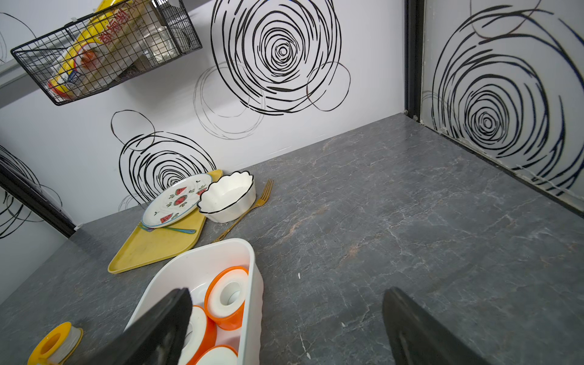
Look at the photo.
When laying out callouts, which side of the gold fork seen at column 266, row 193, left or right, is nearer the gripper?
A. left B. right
B
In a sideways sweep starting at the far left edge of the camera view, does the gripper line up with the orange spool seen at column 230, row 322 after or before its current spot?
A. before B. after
A
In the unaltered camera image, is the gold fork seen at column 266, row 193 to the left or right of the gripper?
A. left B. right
A
